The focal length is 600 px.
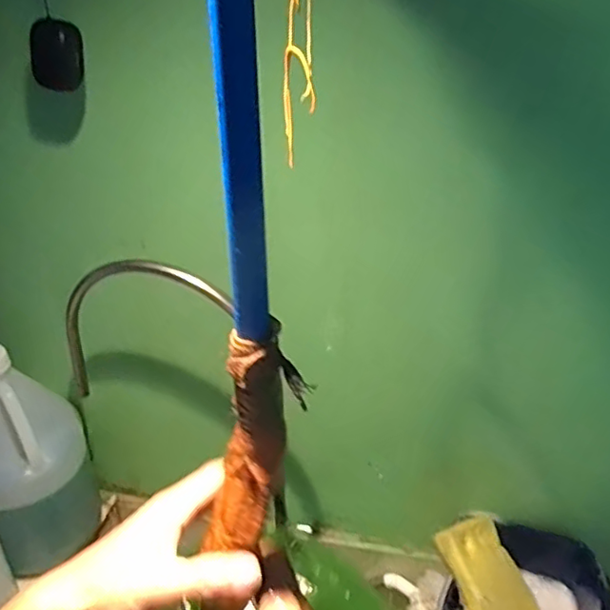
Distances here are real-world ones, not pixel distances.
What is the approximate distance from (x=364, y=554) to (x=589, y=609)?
267 mm

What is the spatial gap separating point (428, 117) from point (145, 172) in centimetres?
38.7

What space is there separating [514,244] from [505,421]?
0.716ft

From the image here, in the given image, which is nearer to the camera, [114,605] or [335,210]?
[114,605]

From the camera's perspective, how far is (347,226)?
23.04 inches

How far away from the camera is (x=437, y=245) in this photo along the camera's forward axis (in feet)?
1.952

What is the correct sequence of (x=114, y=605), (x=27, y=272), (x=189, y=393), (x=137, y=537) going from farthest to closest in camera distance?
1. (x=189, y=393)
2. (x=27, y=272)
3. (x=137, y=537)
4. (x=114, y=605)

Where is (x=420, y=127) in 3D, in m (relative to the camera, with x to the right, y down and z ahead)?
(0.102, -0.156, 0.526)

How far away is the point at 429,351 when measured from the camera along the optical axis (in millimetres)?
654

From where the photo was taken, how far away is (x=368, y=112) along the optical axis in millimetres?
512

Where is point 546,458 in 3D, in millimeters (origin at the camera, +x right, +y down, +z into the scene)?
(279, 177, 699)

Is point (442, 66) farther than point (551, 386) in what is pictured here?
No

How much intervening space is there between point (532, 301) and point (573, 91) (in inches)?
7.88

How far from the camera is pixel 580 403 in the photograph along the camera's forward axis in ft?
2.126

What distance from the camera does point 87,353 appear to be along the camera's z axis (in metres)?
0.722

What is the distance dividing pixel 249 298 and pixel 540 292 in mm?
370

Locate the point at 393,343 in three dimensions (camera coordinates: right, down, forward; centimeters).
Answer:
(9.7, 4.2, 65.8)

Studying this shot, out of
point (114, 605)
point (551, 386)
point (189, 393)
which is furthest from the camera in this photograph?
point (189, 393)

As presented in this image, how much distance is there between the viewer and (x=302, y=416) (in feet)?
2.355

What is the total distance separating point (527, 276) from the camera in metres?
0.590

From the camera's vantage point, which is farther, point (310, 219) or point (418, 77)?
point (310, 219)

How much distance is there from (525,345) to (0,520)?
23.69 inches

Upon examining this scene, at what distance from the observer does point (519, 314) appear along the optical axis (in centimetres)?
60.9
